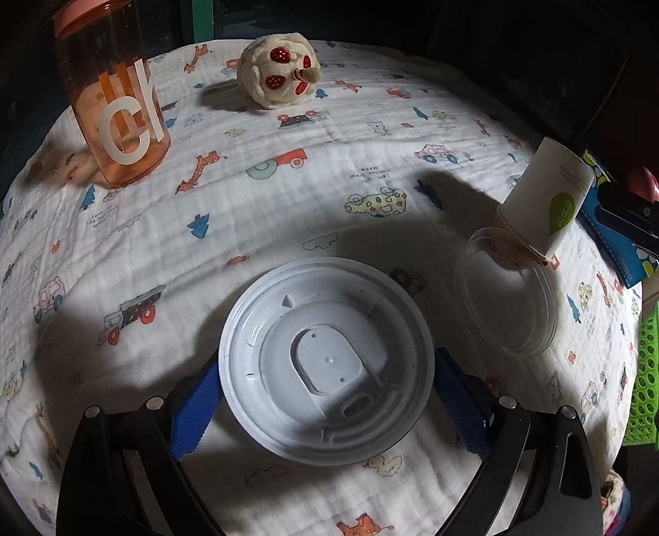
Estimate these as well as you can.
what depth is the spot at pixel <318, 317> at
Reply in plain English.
The spot at pixel <318, 317> sits 12 centimeters from the camera.

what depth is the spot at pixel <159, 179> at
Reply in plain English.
The spot at pixel <159, 179> sits 16 centimeters from the camera.

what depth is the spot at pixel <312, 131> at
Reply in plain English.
The spot at pixel <312, 131> sits 20 centimeters from the camera.

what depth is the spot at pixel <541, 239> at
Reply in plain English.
The spot at pixel <541, 239> sits 14 centimeters from the camera.

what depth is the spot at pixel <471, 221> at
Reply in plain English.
The spot at pixel <471, 221> sits 18 centimeters from the camera.

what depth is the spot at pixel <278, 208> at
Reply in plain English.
The spot at pixel <278, 208> sits 16 centimeters from the camera.

